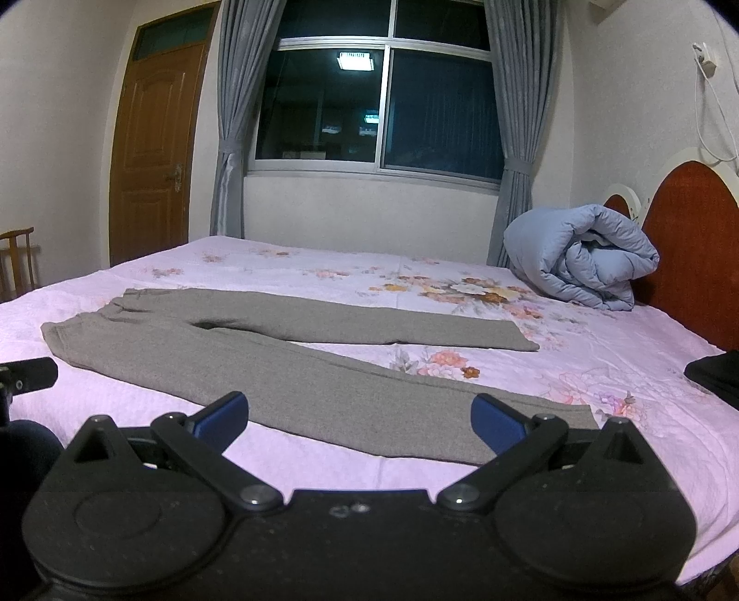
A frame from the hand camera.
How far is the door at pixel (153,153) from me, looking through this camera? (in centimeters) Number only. 194.7
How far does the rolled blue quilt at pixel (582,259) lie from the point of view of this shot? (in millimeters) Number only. 967
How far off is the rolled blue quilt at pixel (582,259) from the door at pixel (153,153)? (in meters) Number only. 2.652
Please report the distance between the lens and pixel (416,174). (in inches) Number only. 77.1
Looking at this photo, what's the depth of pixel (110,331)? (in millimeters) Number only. 480
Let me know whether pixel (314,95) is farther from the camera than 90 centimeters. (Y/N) Y.
